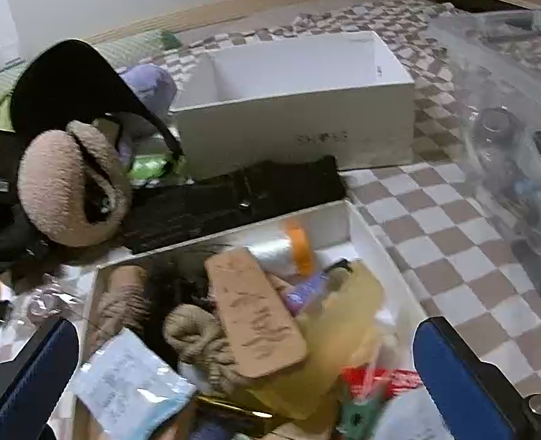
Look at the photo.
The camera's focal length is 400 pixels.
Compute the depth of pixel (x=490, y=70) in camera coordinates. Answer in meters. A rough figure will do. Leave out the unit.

0.28

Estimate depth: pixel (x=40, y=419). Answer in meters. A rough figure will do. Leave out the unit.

0.08

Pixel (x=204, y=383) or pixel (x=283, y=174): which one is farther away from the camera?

pixel (x=283, y=174)

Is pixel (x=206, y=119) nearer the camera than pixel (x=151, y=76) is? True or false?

True

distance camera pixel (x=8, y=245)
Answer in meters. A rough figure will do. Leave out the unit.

0.41

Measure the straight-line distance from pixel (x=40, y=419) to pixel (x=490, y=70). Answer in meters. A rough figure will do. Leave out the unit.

0.36

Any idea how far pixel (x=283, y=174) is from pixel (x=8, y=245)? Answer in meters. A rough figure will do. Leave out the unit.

0.35

